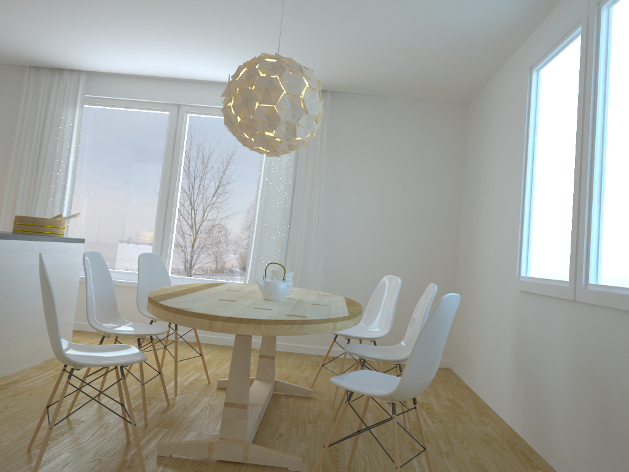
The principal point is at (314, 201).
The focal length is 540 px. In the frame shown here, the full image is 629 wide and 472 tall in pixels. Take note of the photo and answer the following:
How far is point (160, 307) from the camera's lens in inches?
95.1

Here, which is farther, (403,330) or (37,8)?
(403,330)

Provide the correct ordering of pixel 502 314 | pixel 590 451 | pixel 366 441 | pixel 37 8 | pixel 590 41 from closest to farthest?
pixel 590 451 → pixel 590 41 → pixel 366 441 → pixel 502 314 → pixel 37 8

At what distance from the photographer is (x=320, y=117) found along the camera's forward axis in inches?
130

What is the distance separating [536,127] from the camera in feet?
12.0

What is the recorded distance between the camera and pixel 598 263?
103 inches

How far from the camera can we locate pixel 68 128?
575 centimetres

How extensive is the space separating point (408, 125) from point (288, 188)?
142 centimetres

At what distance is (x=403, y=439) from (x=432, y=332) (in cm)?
127

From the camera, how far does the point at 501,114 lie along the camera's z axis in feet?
14.6

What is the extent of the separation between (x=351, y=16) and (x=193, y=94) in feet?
8.16

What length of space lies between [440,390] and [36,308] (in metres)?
3.18

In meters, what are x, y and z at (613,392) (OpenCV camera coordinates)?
(1.30, 0.83, 2.37)

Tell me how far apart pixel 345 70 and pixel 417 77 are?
66 centimetres

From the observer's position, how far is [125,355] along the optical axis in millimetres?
2525

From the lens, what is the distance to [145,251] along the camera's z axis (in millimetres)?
5746

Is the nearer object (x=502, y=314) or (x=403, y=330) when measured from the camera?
(x=502, y=314)

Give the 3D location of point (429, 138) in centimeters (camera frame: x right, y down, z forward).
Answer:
(120, -66, 567)

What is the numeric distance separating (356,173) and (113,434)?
3.56 m

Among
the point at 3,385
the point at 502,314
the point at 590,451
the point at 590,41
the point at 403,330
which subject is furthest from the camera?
the point at 403,330

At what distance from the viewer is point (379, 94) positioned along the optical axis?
5.72 m

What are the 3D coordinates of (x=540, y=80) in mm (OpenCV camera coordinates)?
(1543, -830, 3717)
